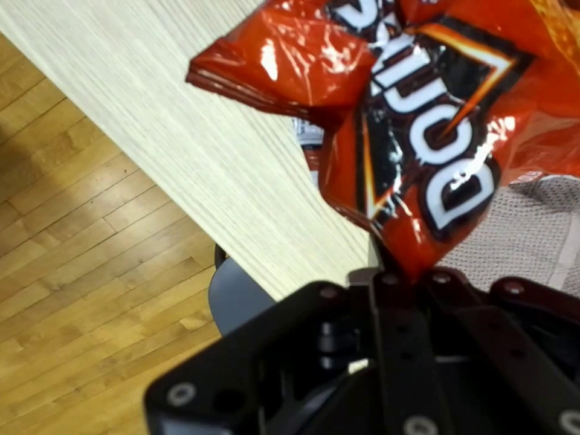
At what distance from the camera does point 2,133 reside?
3.741 feet

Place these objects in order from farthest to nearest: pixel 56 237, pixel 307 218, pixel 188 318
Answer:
pixel 188 318 > pixel 56 237 > pixel 307 218

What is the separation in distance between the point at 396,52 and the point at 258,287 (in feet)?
2.28

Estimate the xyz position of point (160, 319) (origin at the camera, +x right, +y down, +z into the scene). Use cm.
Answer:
(-41.6, 32.8, 144.6)

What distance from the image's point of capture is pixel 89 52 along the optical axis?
33.6 cm

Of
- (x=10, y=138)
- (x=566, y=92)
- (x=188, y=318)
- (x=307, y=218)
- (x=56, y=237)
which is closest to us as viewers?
(x=566, y=92)

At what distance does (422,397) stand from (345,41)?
89 millimetres

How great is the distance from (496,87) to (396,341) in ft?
0.23

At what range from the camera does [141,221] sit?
1.26m

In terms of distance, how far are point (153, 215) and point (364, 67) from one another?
1.20 meters

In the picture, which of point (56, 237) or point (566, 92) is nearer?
point (566, 92)

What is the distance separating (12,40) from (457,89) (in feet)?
1.13

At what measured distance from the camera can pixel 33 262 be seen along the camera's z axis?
133.8 centimetres

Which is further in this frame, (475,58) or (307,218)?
(307,218)

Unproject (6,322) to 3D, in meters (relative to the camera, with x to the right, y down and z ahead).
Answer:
(-0.907, 0.338, 1.462)

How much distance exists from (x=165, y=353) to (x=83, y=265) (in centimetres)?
41.3

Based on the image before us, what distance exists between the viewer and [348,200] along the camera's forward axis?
0.13 metres

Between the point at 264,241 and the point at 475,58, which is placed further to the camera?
the point at 264,241

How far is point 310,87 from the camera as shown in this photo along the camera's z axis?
0.405 feet

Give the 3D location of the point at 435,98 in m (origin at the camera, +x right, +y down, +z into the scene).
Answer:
(0.038, -0.031, 0.114)

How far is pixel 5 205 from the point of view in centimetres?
124.3

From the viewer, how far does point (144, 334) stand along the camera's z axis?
4.860ft

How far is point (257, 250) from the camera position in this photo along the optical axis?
1.389 ft
